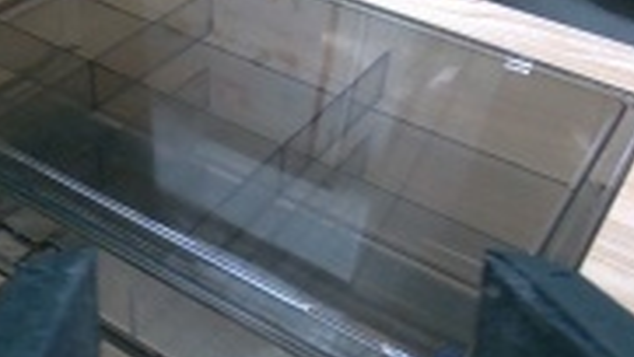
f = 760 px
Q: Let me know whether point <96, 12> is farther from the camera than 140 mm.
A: Yep
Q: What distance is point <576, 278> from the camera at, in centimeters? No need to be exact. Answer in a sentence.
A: Looking through the camera, point <576, 278> is about 10 cm away.
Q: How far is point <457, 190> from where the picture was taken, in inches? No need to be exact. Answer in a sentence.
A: Point <457, 190> has a depth from the camera of 9 in.
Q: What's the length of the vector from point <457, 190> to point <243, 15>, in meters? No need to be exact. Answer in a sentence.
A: The real-world distance between point <457, 190> and point <243, 15> is approximately 0.10 m.
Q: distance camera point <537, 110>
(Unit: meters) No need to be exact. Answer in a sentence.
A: In this image, the depth of point <537, 110> is roughly 0.24 m.
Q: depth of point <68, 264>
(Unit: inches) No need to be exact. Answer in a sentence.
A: The camera is separated from point <68, 264> by 4 in.
